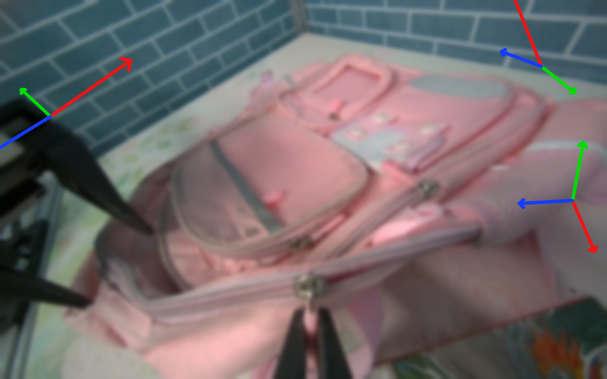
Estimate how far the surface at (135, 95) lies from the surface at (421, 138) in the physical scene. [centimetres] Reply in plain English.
That's roughly 67.3 cm.
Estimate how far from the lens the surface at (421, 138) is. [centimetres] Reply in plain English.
That's 19.5 cm.
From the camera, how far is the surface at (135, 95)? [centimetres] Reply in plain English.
About 54.1 cm.
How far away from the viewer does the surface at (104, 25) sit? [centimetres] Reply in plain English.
Somewhere near 45.6 cm.
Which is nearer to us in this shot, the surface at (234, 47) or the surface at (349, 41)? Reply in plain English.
Looks like the surface at (349, 41).
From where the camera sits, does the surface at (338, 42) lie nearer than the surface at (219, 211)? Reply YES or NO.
NO
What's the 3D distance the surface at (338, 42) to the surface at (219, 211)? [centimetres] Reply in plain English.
Estimated: 54.6 cm.
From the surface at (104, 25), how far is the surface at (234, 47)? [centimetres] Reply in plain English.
approx 28.0 cm
